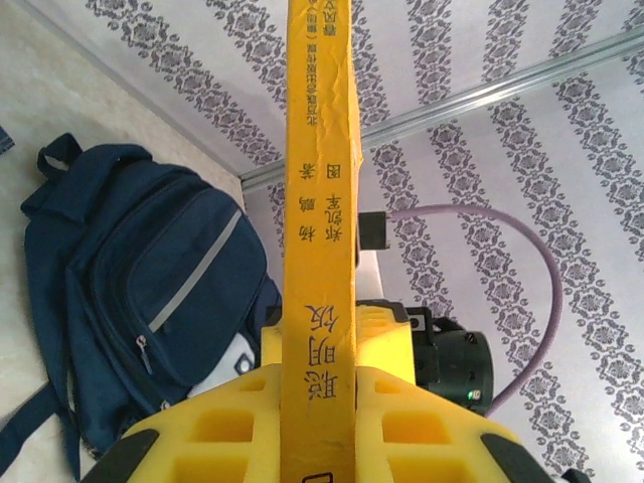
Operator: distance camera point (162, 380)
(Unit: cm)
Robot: Looks like 40.1 centimeters.
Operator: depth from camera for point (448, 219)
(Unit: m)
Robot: That's 0.833 meters.
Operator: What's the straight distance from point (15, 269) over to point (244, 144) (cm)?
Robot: My estimate is 58.4 centimeters.
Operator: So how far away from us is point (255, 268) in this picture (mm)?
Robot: Looks like 562 millimeters.
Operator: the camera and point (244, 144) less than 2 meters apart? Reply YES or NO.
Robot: YES
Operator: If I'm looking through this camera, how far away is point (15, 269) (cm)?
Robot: The depth is 35.0 centimeters.
